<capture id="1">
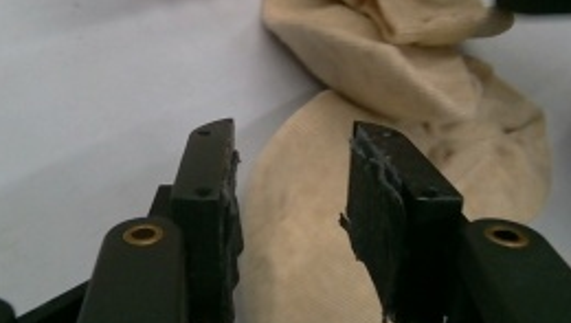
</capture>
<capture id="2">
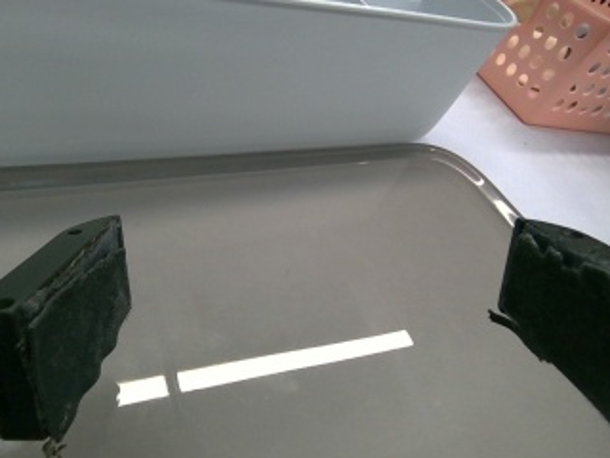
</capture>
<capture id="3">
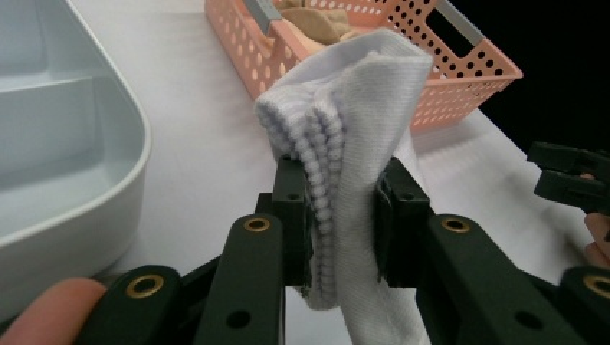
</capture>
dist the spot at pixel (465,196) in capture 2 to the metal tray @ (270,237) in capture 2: 12.9 centimeters
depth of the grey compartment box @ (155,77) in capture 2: 14.0 centimeters
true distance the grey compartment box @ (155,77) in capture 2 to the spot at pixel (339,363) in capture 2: 11.9 centimeters
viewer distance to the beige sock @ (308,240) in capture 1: 13.8 centimeters
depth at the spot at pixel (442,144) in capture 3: 35.2 centimeters
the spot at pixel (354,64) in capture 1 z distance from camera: 17.2 centimeters
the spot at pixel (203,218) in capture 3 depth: 19.3 centimeters
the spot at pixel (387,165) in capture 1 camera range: 8.8 centimeters
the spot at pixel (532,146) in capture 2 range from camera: 32.1 centimeters
